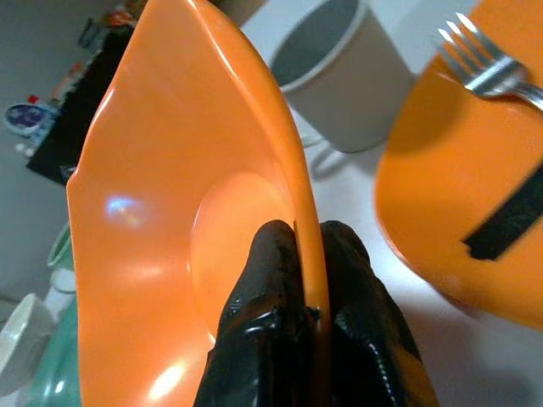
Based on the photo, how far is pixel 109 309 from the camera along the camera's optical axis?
186 mm

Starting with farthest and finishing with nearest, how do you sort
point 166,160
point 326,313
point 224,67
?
point 166,160
point 224,67
point 326,313

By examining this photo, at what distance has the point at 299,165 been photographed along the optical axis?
68mm

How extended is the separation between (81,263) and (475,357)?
0.207m

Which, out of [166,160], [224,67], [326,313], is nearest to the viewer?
[326,313]

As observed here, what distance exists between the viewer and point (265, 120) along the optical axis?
7.2 cm

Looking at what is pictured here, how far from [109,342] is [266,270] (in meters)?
0.155

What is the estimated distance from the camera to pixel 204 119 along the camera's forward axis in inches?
5.29

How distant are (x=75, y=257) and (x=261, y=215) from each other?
12.2cm

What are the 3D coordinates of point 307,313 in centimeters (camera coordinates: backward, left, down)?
(-6.2, -0.7, 2.0)

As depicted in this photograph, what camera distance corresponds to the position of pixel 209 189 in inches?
6.57

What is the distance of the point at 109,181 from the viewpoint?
0.185 metres

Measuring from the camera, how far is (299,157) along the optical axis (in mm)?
69

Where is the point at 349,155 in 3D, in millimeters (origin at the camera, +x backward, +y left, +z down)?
(-279, -65, -36)

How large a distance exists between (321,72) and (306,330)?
0.190m

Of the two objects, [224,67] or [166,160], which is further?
[166,160]

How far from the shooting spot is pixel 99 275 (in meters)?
0.190

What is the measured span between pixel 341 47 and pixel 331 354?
0.638ft

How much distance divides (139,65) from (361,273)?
115 mm

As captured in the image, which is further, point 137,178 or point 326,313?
point 137,178

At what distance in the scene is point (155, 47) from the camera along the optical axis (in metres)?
0.120

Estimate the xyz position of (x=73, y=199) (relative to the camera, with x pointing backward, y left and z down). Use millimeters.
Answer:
(-191, 109, 0)

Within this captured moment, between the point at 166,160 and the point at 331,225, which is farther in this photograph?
the point at 166,160
